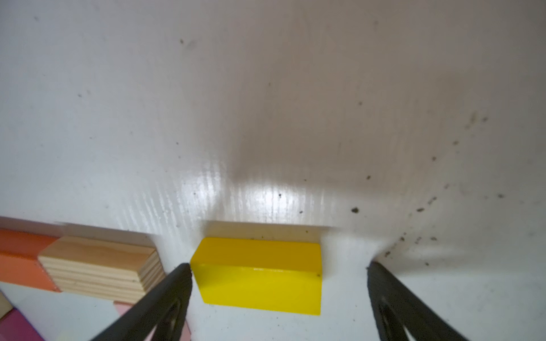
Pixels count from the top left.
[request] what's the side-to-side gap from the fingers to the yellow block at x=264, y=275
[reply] 0.6 cm left
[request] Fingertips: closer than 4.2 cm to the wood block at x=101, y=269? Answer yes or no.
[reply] no
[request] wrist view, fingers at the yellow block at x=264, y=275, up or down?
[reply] up
